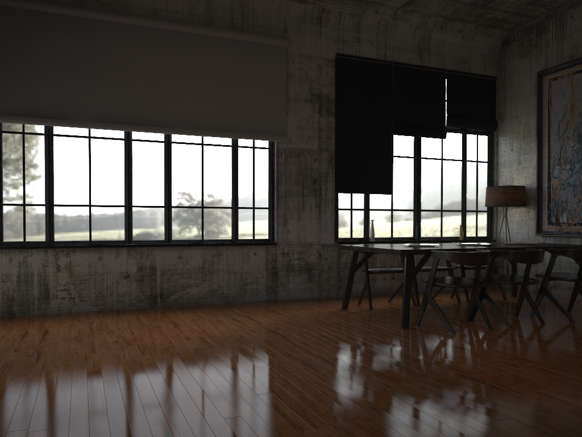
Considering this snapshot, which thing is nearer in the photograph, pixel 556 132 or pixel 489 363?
pixel 489 363

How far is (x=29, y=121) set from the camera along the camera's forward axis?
710 centimetres

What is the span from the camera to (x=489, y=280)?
265 inches

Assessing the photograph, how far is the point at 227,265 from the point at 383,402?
5.03 meters

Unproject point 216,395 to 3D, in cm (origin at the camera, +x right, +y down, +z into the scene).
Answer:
(-57, 124, 389)

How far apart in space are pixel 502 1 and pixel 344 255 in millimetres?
5299

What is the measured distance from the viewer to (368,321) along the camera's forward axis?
684cm

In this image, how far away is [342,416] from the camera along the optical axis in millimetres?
3462

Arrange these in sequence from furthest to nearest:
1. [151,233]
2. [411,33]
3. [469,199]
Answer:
[469,199] > [411,33] > [151,233]

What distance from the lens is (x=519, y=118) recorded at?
10.1 meters

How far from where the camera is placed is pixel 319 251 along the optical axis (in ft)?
29.7

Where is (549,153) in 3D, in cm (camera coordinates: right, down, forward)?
(480, -151, 937)

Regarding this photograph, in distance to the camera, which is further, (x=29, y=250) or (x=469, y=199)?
(x=469, y=199)

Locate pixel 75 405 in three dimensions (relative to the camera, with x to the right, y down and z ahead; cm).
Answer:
(-157, 124, 367)

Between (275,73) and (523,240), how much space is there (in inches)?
229

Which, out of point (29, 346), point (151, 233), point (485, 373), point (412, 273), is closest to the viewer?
point (485, 373)

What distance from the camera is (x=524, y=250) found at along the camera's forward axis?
7158 millimetres

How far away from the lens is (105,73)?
758 cm

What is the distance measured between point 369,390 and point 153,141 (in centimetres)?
557

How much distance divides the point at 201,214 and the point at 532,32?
7.28m

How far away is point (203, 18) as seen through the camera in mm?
8169

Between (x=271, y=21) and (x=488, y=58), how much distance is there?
4795mm

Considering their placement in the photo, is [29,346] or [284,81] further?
[284,81]
